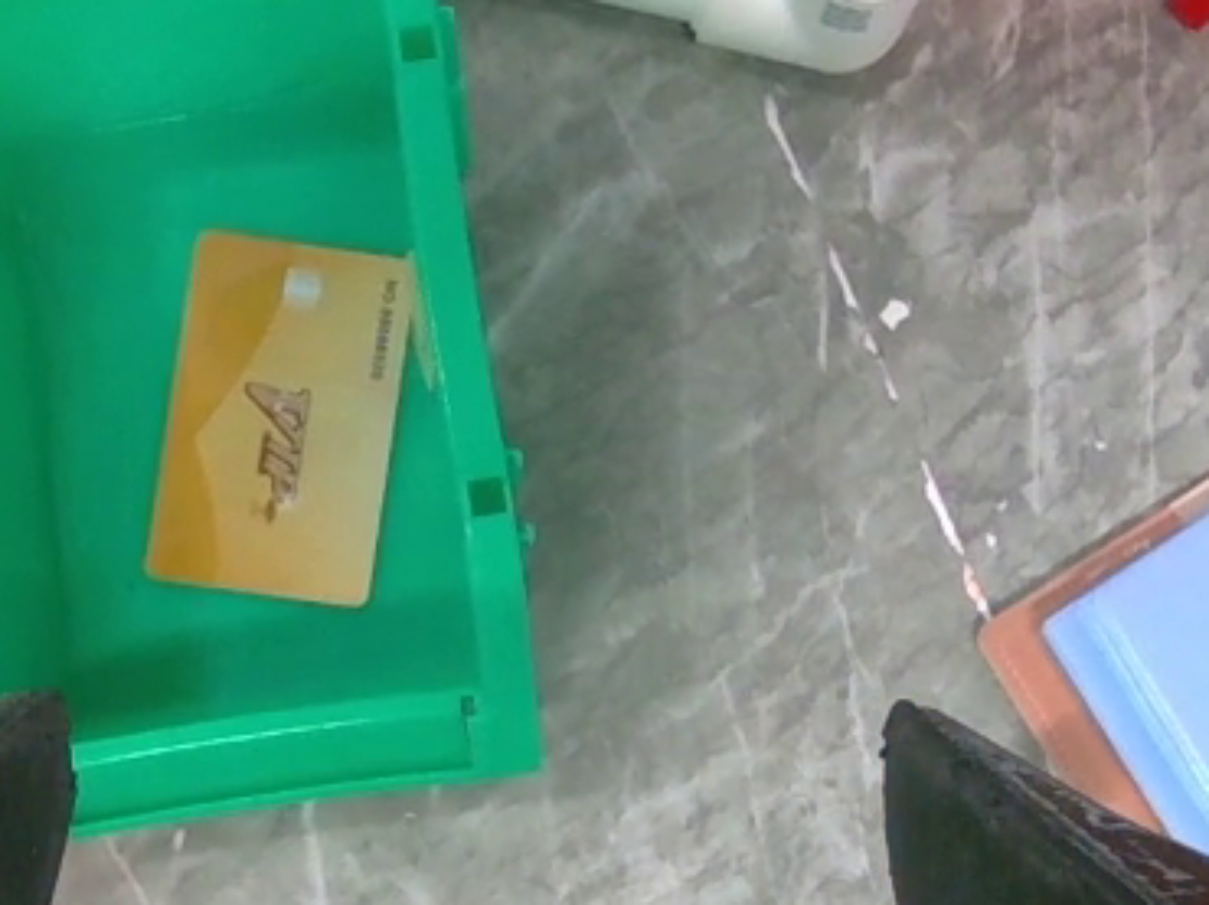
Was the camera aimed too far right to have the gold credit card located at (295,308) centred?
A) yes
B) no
A) yes
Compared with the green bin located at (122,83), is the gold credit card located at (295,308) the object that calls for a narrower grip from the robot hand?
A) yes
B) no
A) yes
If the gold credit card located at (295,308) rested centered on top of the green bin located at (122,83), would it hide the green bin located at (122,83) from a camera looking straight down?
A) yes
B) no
B) no
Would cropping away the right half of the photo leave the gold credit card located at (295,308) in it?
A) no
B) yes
B) yes
